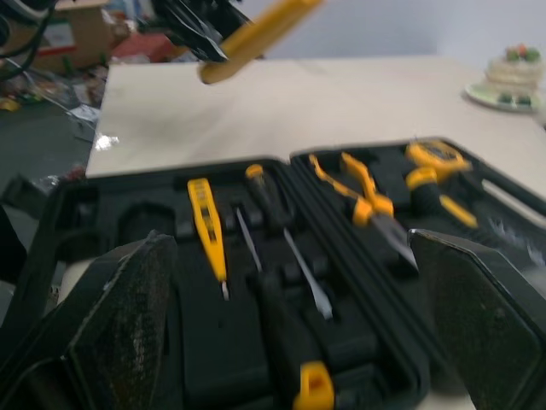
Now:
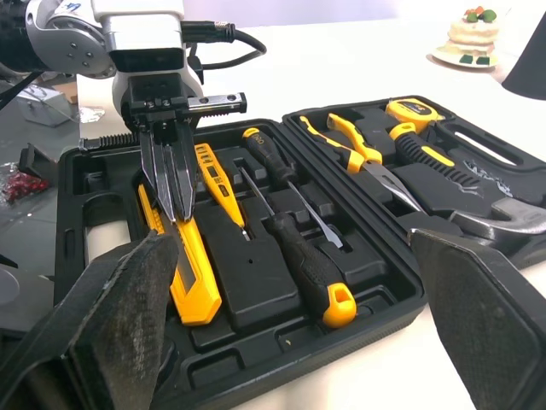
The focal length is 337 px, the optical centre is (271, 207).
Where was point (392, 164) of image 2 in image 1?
[405, 214]
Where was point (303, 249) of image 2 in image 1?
[282, 316]
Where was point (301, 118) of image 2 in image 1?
[310, 157]
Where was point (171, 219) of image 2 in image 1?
hidden
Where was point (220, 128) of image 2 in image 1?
[223, 162]
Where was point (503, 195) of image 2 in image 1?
[534, 263]
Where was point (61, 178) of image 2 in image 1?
[48, 210]
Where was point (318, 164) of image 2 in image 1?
[319, 211]
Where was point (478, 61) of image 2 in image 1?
[517, 102]
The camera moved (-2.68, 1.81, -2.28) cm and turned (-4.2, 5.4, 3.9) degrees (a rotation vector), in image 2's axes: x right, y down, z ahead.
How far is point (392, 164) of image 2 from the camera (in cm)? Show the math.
In image 1: (405, 214)
Lens distortion: small
With the camera's turn undone = (405, 214) rotated by (4.2, -5.4, -3.9) degrees = (369, 182)
Shift in x = 369 - 392 = -23 px
Pixels from centre = 369 - 271 = 98 px
Depth = (focal length · move right - pixels from centre · move ahead) / shift = (337 · (-2.68) - 98 · (-2.28)) / (-23) = (-903.16 - (-223.44)) / (-23) = -679.72 / (-23) = 29.6 cm
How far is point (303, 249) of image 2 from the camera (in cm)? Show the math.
In image 1: (282, 316)
Lens distortion: small
With the camera's turn undone = (282, 316) rotated by (4.2, -5.4, -3.9) degrees = (257, 289)
Shift in x = 257 - 303 = -46 px
Pixels from centre = 257 - 271 = -14 px
Depth = (focal length · move right - pixels from centre · move ahead) / shift = (337 · (-2.68) - (-14) · (-2.28)) / (-46) = (-903.16 - 31.92) / (-46) = -935.08 / (-46) = 20.3 cm
